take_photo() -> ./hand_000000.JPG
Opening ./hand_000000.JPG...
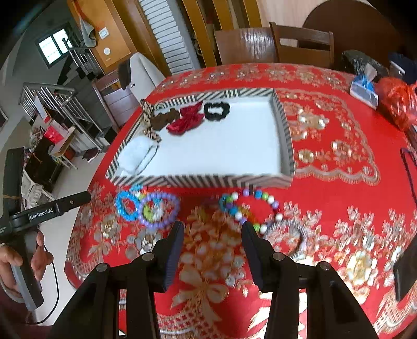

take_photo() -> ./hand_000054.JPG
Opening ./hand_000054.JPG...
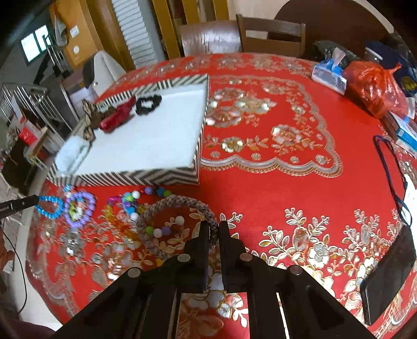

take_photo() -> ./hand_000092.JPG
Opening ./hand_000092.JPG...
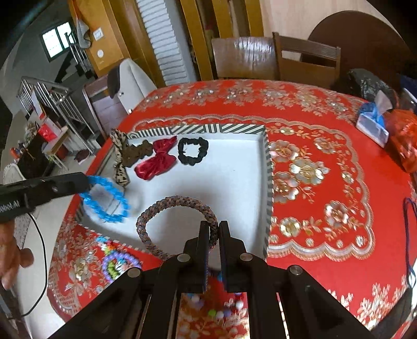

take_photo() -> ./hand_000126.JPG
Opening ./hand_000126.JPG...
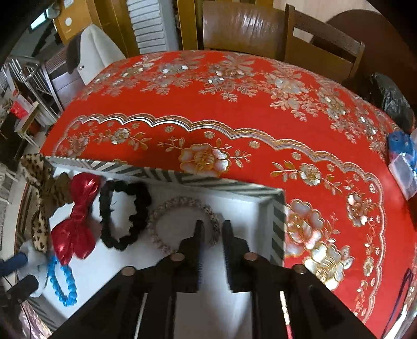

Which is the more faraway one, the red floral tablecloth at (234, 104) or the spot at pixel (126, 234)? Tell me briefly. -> Looks like the red floral tablecloth at (234, 104).
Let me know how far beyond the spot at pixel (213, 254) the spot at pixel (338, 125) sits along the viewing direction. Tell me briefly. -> Roughly 61 millimeters farther from the camera.
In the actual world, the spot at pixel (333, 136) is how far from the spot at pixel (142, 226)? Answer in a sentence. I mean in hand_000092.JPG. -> That's roughly 378 millimeters.
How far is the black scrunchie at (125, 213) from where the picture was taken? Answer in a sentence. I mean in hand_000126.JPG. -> The depth is 137 millimeters.
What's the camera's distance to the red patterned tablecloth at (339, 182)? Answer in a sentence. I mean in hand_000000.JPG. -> I'd estimate 187 millimeters.
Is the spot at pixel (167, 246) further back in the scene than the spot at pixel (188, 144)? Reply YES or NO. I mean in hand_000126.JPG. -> NO
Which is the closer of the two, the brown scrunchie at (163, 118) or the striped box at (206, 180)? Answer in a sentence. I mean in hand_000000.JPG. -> That would be the striped box.
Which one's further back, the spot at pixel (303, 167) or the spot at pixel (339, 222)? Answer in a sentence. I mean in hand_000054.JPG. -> My answer is the spot at pixel (303, 167).
